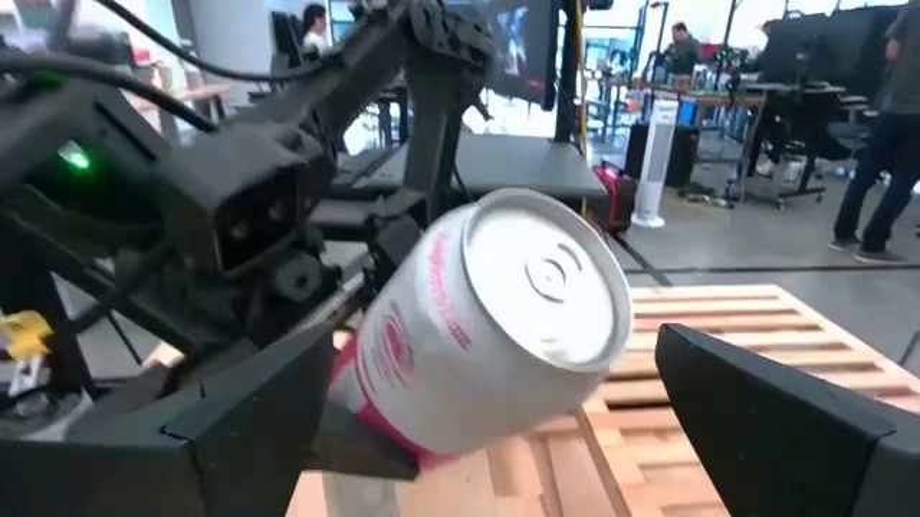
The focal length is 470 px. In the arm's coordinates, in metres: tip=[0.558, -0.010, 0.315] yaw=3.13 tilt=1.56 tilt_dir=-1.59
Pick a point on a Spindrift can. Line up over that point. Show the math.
Spindrift can: at (483, 349)
Spot straight below the gripper: (501, 346)
Gap right in the image ≈ -0.004 m
Gap up in the image ≈ 0.002 m
Image right, in the arm's axes = (cos(yaw), sin(yaw)) = (cos(3.13), sin(3.13)) = (-1.000, 0.012)
Image up, in the arm's axes = (-sin(yaw), cos(yaw)) = (-0.012, -1.000)
Move = gap right × image right + gap up × image up = -0.004 × (-1.000, 0.012) + 0.002 × (-0.012, -1.000) = (0.004, -0.002) m
New position = tip + move = (0.558, -0.010) + (0.004, -0.002) = (0.562, -0.012) m
Distance to move = √(0.004² + (-0.002)²) = 0.004 m
Lined up already (within 0.02 m)? 0.004 < 0.02, so yes
